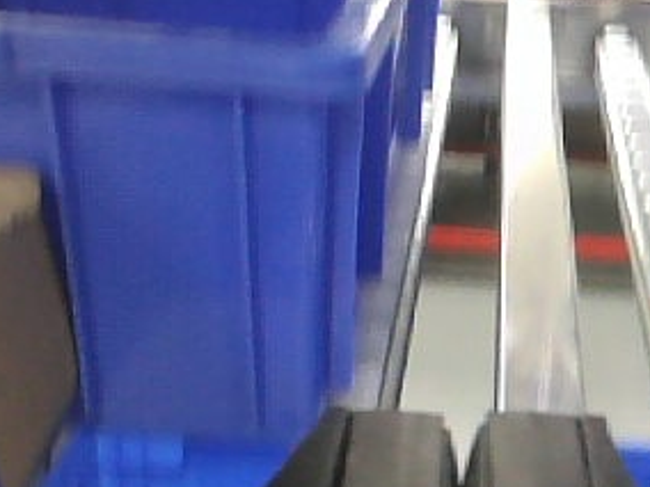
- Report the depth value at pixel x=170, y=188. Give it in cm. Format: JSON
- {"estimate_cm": 40.8}
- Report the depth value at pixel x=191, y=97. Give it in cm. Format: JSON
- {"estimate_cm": 38.4}
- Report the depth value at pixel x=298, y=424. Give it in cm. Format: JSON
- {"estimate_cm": 45.5}
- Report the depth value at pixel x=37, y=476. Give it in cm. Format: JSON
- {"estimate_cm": 42.5}
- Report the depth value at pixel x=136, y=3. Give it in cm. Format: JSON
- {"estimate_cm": 81.0}
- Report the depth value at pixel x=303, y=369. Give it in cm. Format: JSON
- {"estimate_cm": 43.7}
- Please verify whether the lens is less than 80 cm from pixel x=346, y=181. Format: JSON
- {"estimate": true}
